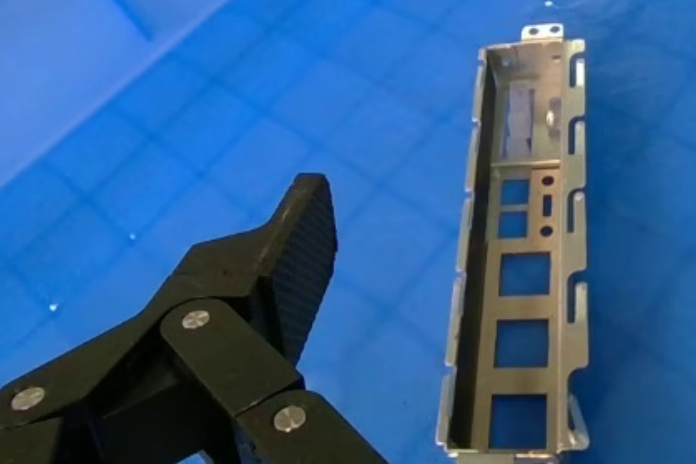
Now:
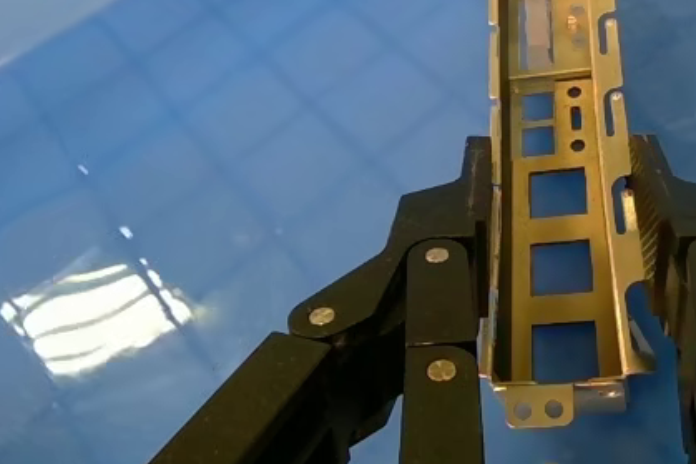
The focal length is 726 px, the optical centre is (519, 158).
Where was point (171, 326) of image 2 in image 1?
hidden
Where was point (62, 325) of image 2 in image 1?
hidden
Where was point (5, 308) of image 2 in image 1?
hidden
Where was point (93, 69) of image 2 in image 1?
[50, 209]
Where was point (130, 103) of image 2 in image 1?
[89, 236]
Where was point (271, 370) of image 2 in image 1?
on the gripper
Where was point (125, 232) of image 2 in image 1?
hidden
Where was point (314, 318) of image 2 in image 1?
on the gripper
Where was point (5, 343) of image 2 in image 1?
out of view
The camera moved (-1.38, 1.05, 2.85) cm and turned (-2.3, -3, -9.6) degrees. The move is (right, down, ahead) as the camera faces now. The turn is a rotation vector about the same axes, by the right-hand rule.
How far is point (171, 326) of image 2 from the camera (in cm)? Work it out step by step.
Same point in image 1: hidden, so can't triangulate
Depth by eye: about 19.1 cm
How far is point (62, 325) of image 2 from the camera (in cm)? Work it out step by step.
Same point in image 1: hidden, so can't triangulate
Depth by eye: about 19.7 cm
